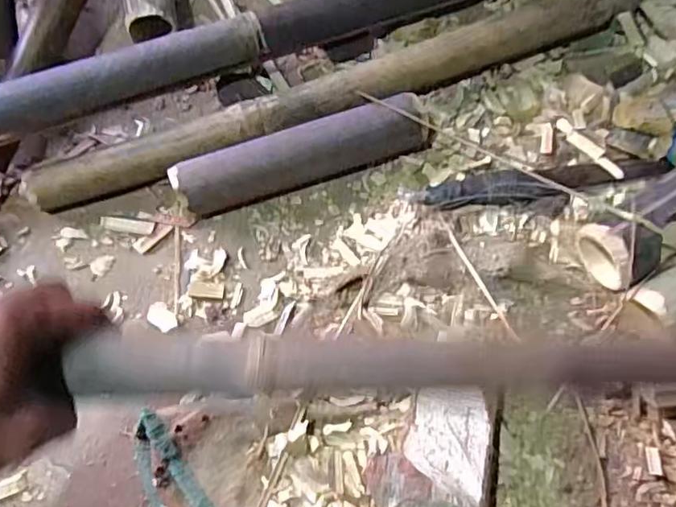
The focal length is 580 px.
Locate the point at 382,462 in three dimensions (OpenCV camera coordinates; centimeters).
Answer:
(3.6, 17.0, 47.2)

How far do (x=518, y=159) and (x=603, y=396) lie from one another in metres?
0.25

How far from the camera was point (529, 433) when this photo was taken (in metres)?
0.53

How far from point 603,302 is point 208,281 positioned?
380 millimetres

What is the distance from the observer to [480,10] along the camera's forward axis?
0.72 metres

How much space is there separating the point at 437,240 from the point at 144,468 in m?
0.34

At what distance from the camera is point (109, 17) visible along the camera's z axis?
0.70 metres

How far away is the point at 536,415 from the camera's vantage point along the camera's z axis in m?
0.53

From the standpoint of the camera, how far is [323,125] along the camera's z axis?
1.913ft

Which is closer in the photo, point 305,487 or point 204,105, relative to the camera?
point 305,487

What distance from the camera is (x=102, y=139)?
63.2 cm

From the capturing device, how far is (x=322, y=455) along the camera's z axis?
500 mm

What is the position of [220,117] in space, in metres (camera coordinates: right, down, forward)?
(-0.121, -0.139, 0.590)

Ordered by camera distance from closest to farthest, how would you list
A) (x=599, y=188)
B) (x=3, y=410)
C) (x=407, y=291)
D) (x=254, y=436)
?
1. (x=3, y=410)
2. (x=254, y=436)
3. (x=407, y=291)
4. (x=599, y=188)

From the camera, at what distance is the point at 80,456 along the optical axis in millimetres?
504

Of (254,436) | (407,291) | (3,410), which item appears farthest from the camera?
(407,291)

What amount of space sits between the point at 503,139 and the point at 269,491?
43.0 cm

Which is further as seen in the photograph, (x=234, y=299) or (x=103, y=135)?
(x=103, y=135)

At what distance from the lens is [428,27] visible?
706 mm

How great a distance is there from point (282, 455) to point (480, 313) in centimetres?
22.3

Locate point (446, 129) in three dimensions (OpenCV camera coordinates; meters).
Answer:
(0.118, -0.135, 0.644)

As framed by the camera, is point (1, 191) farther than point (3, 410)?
Yes

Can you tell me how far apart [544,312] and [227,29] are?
0.42 meters
